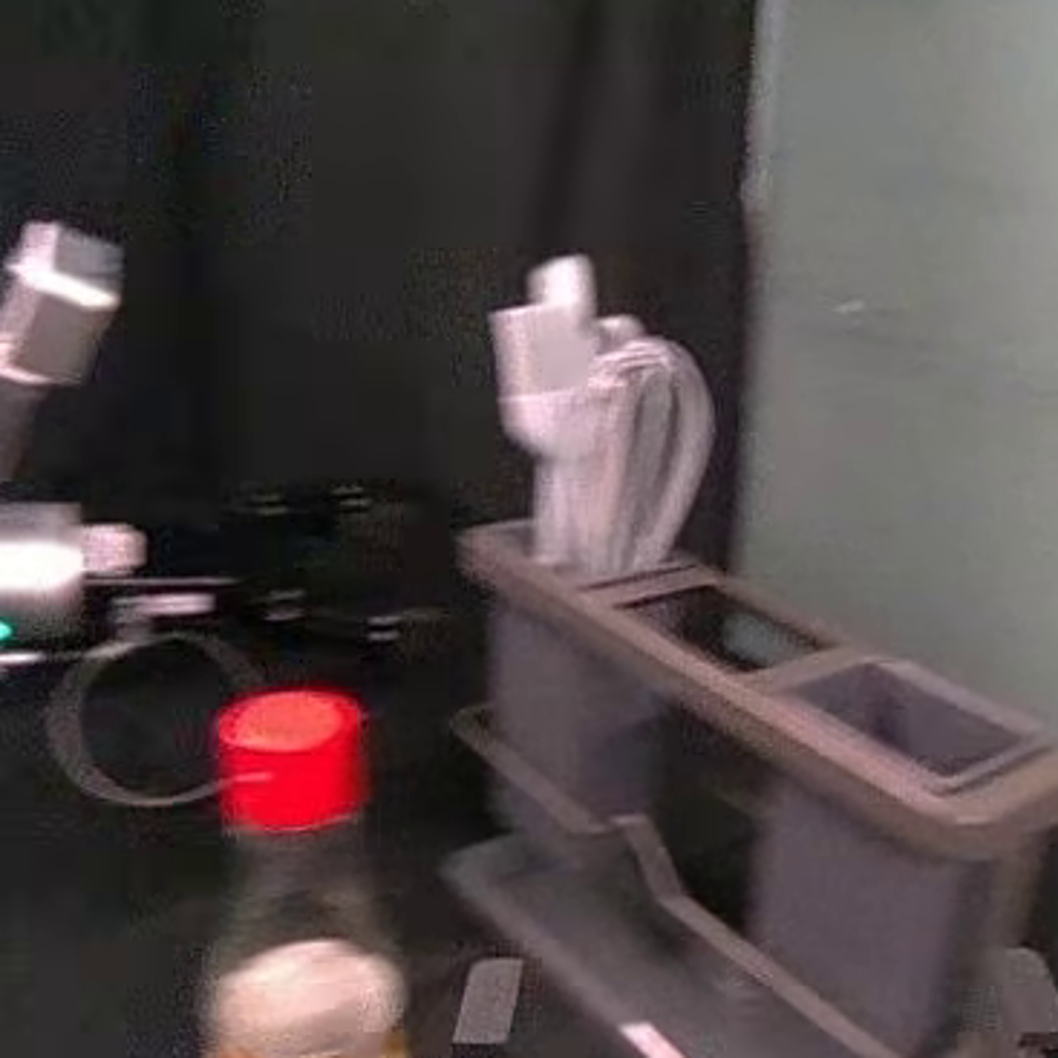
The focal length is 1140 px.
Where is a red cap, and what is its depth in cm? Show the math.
Location: (292, 765)
Endpoints: (220, 761), (364, 761)
Span in pixels = 364 - 220 = 144 px
Actual span: about 3.3 cm
Depth = focal length * actual span / span in pixels = 1140 * 3.3 / 144 = 26.1 cm
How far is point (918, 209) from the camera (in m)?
0.908
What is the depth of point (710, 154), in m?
0.984
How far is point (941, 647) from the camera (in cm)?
97.8
